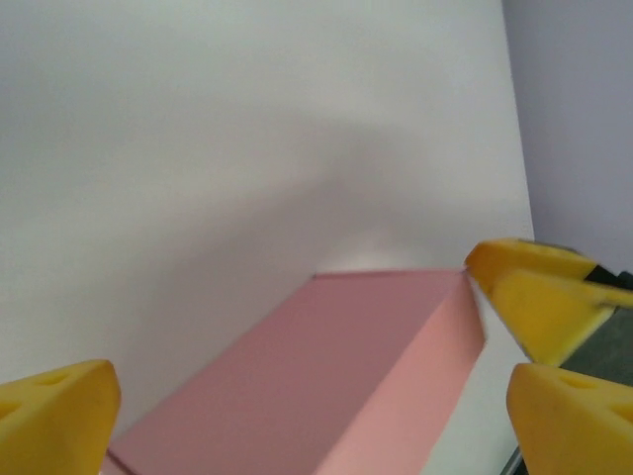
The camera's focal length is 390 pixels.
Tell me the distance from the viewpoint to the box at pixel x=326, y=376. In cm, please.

15.2

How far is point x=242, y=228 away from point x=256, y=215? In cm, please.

1.3

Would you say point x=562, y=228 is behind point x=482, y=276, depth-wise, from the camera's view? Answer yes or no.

yes

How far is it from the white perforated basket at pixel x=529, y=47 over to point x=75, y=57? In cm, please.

can't see any white perforated basket

